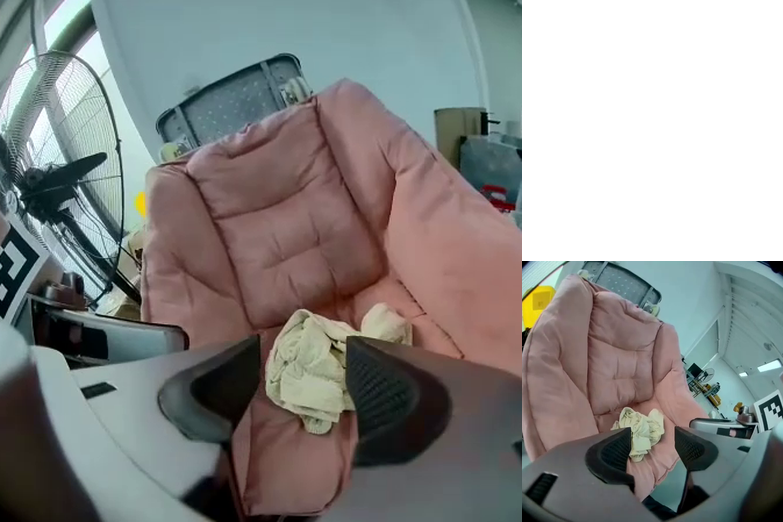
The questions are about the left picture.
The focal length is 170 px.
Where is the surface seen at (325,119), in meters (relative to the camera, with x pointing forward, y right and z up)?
(0.352, 0.150, 0.366)

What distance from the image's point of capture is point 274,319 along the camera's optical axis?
442mm

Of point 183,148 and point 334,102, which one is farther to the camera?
point 183,148

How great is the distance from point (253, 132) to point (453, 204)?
0.45m

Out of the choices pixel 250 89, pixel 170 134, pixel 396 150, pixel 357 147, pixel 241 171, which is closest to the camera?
pixel 396 150

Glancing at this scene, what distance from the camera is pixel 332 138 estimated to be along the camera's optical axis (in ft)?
1.17

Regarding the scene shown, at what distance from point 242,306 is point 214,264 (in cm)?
12.4

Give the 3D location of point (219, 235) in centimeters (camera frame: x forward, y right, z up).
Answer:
(46.8, -11.2, 6.7)

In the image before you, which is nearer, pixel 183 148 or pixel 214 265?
pixel 214 265

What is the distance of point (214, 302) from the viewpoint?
39.3 cm

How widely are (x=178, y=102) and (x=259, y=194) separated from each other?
676mm

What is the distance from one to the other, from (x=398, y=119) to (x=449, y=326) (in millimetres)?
406

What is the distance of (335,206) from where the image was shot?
0.39 meters

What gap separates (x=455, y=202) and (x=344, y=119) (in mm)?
309

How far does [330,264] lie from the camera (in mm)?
403

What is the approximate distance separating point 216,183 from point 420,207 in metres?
0.46

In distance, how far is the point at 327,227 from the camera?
40.1 centimetres

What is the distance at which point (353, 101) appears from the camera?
0.930ft

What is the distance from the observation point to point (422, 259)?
0.22 meters

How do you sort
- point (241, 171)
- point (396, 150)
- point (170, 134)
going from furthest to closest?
1. point (170, 134)
2. point (241, 171)
3. point (396, 150)

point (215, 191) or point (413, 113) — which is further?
point (413, 113)

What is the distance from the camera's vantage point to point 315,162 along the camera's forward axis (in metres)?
0.39

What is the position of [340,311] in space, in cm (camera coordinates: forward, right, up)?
(40.2, 19.2, -12.8)
